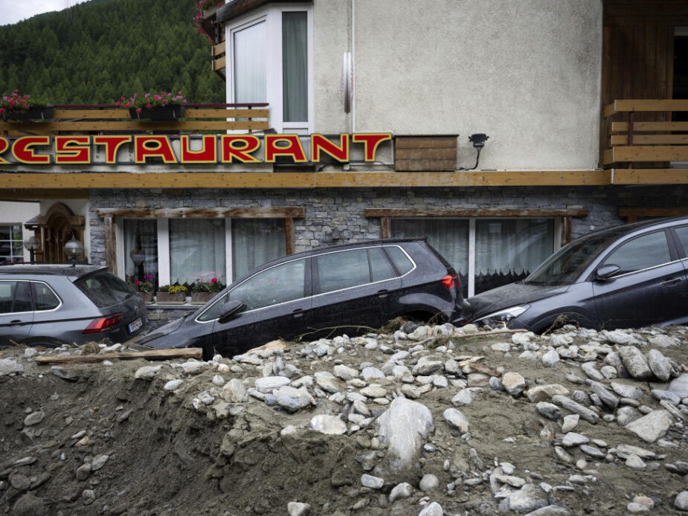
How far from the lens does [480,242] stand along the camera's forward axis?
11.0m

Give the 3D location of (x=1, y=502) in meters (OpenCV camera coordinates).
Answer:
(-2.40, 1.71, 3.69)

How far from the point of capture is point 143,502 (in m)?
3.37

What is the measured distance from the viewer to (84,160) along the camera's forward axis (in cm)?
1035

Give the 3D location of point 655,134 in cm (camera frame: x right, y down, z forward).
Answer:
(631, -251, 1075)

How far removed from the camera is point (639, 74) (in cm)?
1055

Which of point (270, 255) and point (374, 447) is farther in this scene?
point (270, 255)

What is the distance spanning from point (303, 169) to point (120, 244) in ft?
13.7

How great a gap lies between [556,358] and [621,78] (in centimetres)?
861

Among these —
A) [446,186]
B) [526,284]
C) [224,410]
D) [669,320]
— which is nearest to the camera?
[224,410]

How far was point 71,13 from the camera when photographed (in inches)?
1908

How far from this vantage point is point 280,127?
11.2 meters

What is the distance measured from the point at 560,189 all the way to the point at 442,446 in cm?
860

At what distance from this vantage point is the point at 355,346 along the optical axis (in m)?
4.97

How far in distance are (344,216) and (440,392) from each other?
7.13m

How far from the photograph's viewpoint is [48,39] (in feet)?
140

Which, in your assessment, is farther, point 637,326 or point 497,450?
point 637,326

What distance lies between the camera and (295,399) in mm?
3574

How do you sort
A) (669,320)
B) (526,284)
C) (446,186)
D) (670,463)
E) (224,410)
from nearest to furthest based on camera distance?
(670,463)
(224,410)
(669,320)
(526,284)
(446,186)

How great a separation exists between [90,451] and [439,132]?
28.9 feet

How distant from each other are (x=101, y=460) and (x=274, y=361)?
152 cm

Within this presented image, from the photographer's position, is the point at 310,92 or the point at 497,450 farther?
the point at 310,92

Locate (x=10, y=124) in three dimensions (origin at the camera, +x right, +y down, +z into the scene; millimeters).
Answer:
(-6960, -2789, 10994)
